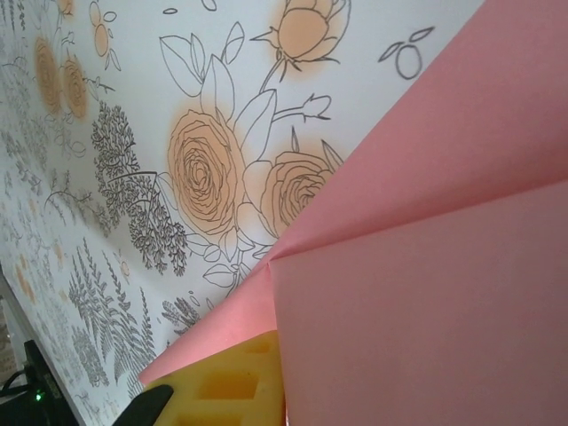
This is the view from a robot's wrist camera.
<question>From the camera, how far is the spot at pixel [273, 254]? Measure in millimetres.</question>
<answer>About 87 mm</answer>
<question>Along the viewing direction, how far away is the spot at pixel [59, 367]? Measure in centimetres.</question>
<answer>About 36.9 cm</answer>
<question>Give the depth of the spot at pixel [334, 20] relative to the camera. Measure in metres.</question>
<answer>About 0.067 m</answer>
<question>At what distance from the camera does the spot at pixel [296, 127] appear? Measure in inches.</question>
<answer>About 3.1 in</answer>
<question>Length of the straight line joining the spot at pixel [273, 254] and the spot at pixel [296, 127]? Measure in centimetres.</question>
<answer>About 3.2 cm</answer>
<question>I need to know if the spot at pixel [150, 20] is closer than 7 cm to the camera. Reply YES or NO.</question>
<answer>NO</answer>
